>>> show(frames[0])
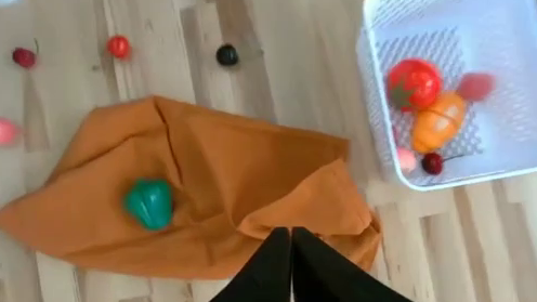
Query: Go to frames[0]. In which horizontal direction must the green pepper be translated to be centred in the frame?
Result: right
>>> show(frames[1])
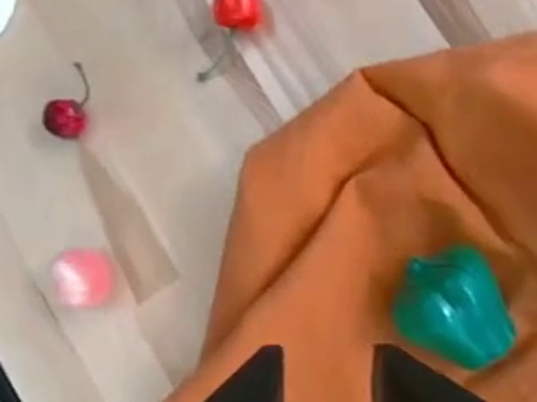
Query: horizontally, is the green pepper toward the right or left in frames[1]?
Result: right
